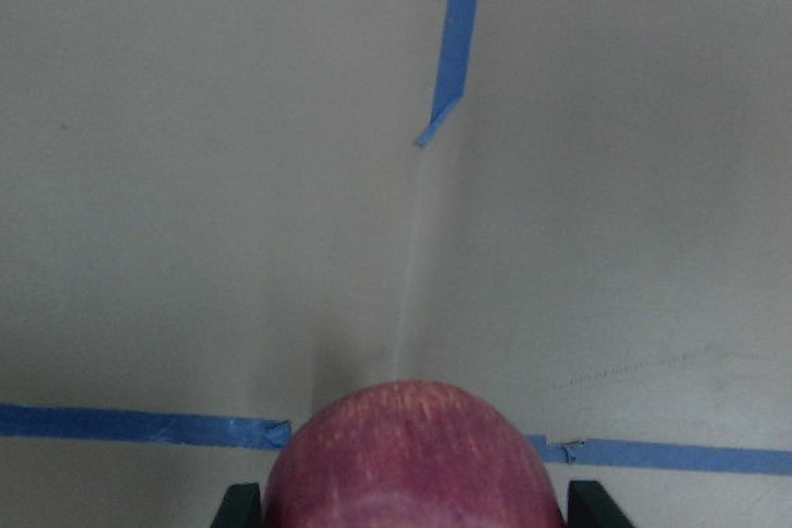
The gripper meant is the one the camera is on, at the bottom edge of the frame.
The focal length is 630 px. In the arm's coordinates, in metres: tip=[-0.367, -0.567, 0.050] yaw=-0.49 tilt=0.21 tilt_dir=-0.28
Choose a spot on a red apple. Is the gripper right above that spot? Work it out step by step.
Red apple: at (409, 496)
Where the gripper would land: (412, 506)
Offset right in the image ≈ -0.004 m
Offset up in the image ≈ 0.007 m
Image right, in the arm's axes = (cos(yaw), sin(yaw)) = (cos(-0.49), sin(-0.49)) = (0.882, -0.471)
Image up, in the arm's axes = (-sin(yaw), cos(yaw)) = (0.471, 0.882)
Move = offset right × image right + offset up × image up = -0.004 × (0.882, -0.471) + 0.007 × (0.471, 0.882) = (0.000, 0.008) m
Target = tip + move = (-0.367, -0.567) + (0.000, 0.008) = (-0.367, -0.559) m
Length of the move = √(0.000² + 0.008²) = 0.008 m
Lined up (within 0.02 m)? 0.008 < 0.02, so yes
